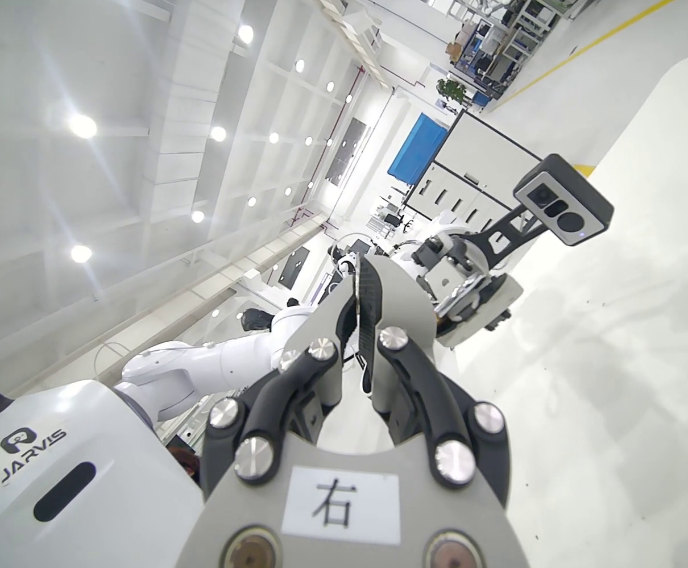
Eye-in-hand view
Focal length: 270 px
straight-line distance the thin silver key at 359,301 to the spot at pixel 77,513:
416 mm
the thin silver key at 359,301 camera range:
122 mm
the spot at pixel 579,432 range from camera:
254 mm
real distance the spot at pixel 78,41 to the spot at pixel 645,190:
4032 mm
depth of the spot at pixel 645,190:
305 mm
